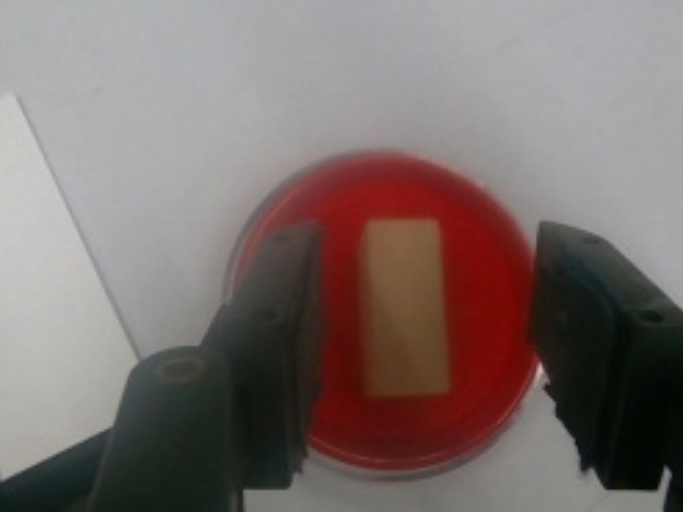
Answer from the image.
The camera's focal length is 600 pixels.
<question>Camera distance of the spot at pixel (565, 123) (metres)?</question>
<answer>Close to 0.174 meters.</answer>
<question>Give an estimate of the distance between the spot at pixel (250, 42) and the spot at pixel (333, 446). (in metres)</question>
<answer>Roughly 0.111 meters.</answer>
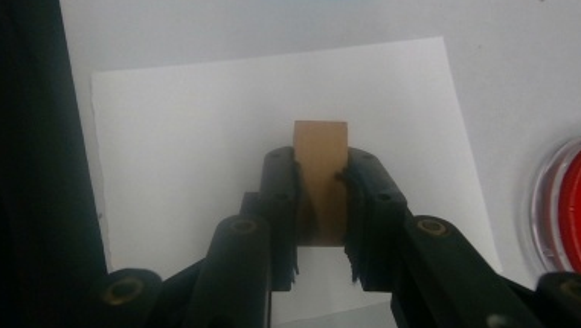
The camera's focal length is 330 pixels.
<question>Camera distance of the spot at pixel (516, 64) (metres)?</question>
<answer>Close to 0.151 meters.</answer>
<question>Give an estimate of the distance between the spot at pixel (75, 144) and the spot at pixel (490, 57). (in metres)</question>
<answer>Roughly 0.177 meters.</answer>
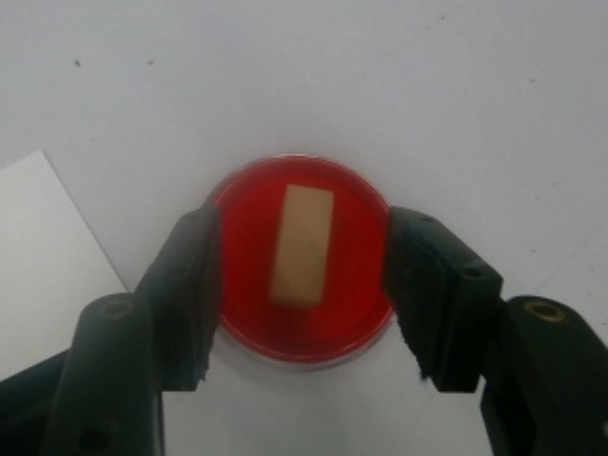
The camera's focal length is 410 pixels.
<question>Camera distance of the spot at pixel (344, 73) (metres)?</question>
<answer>Close to 0.190 meters.</answer>
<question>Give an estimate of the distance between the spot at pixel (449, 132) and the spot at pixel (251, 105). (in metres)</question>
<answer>Roughly 0.089 meters.</answer>
